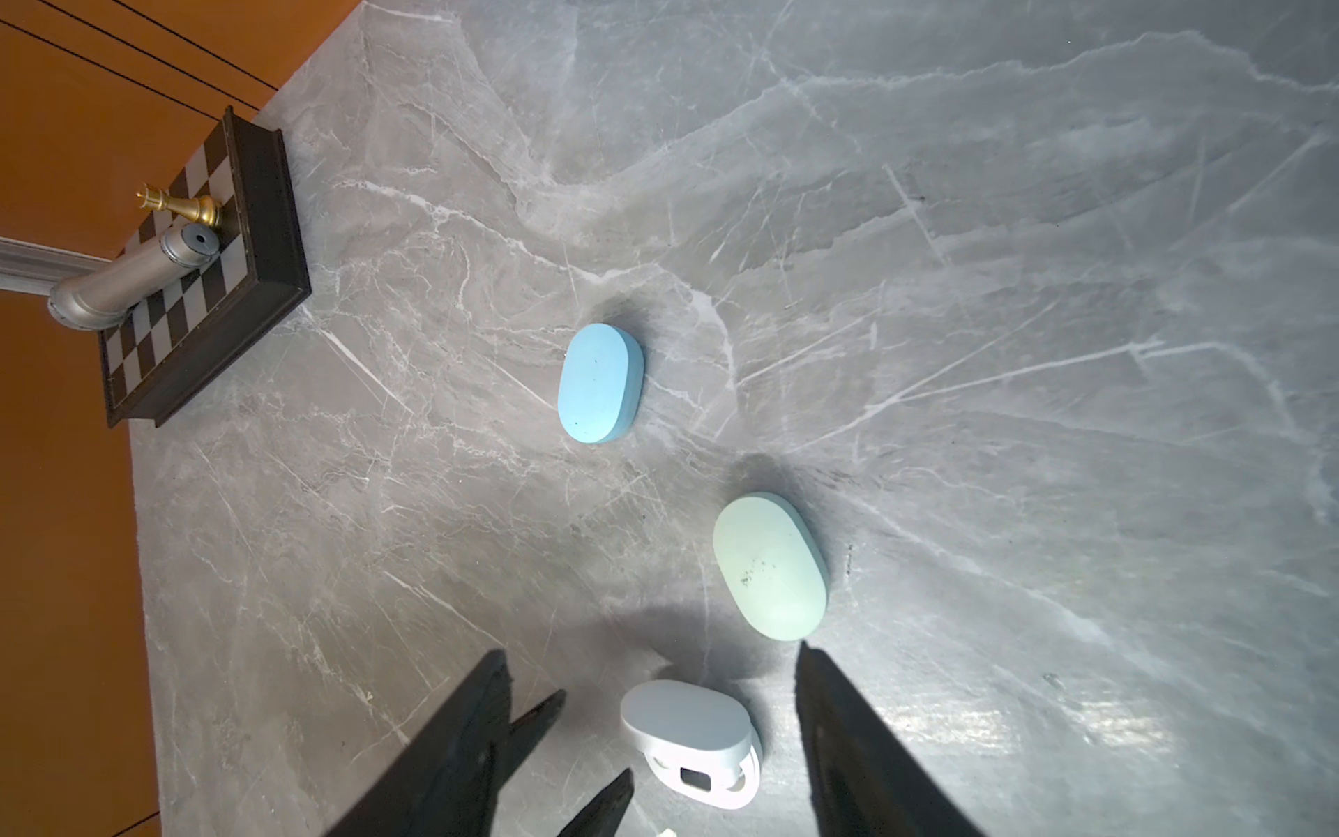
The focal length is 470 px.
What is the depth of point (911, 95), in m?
0.205
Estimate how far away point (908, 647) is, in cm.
20.1
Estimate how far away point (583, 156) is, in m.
0.281
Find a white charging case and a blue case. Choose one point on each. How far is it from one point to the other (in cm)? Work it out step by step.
White charging case: at (690, 727), depth ≈ 20.0 cm
Blue case: at (607, 364), depth ≈ 24.1 cm
Difference in the image plane ≈ 15.4 cm
Depth difference = 24.1 - 20.0 = 4.1 cm
Straight-line distance = √(difference in the image plane² + depth difference²) = √(15.4² + 4.1²) = 15.9 cm
